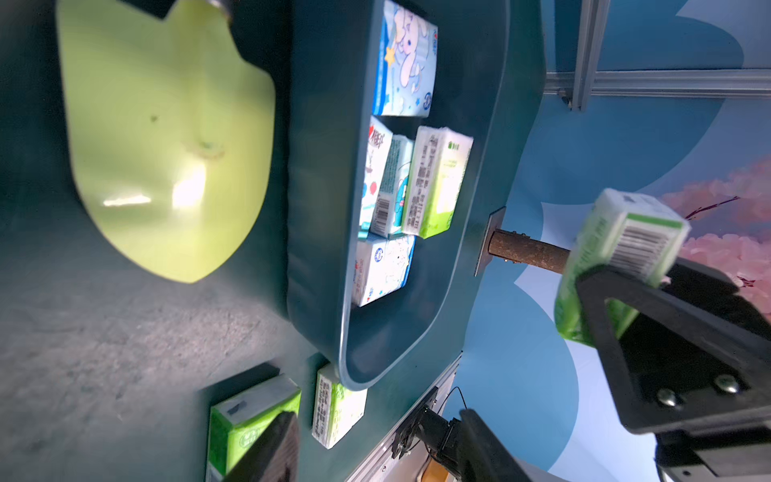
### Would the yellow-green trowel be right of centre in a horizontally flipped copy of this image?
a. yes
b. no
a

### If the camera pans left, does the yellow-green trowel leave the frame earlier or later than whatever is at the centre right now?
a. earlier
b. later
b

